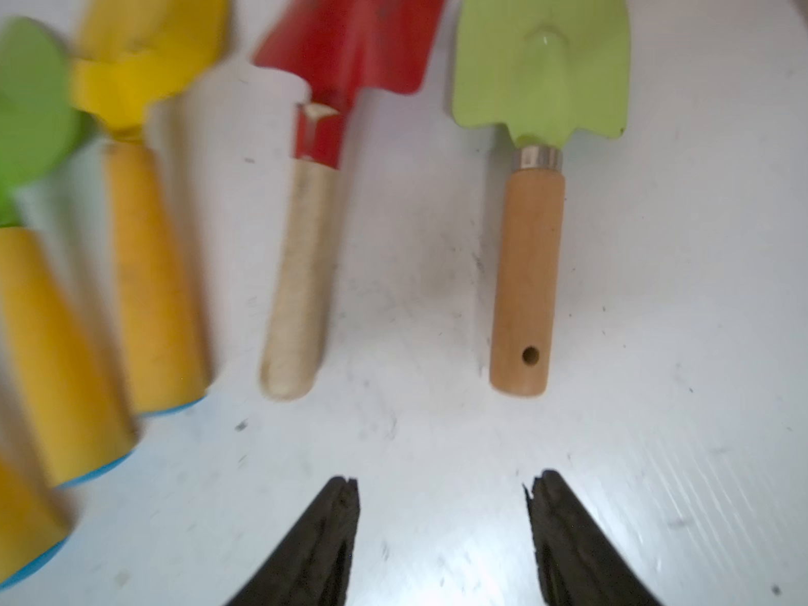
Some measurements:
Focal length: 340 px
| tool tip to the red shovel (cm) | 15 |
| the wooden handle at (x=536, y=186) in-plane end effector correction (cm; count right and up as positive) | (4, 7) |
| end effector to the wooden handle at (x=536, y=186) axial (cm) | 7 |
